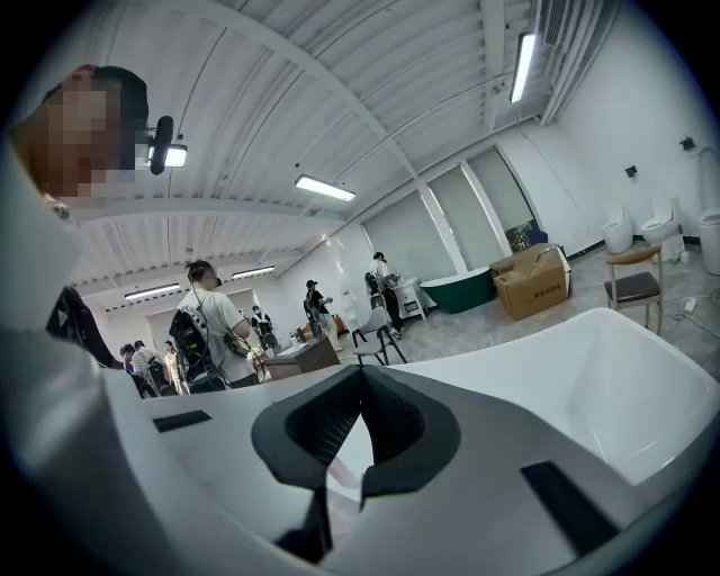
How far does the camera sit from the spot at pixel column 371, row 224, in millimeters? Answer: roughly 4150 mm
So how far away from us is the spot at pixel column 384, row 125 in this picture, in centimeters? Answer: roughly 179.4 cm
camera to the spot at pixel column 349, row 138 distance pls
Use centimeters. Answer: roughly 186.4 cm
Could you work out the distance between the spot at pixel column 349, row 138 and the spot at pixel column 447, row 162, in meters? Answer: roughly 2.200 m
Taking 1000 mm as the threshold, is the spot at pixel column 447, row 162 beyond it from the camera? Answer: yes
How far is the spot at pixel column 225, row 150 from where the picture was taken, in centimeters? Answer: roughly 121.5 cm
